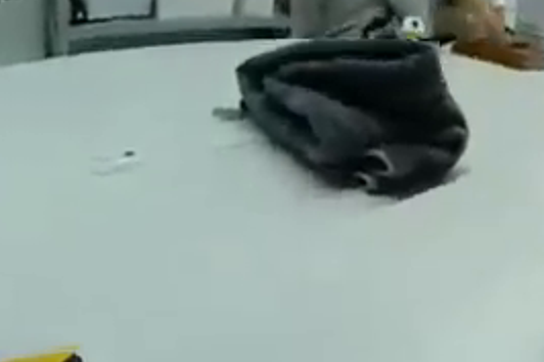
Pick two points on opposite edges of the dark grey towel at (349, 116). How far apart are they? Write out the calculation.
Actual span ≈ 19.0 cm
Edge pixels: (250, 116), (463, 116)
Span in the image = 463 − 250 = 213 px
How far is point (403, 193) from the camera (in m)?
0.33
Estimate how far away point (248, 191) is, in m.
0.30
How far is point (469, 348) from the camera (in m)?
0.18
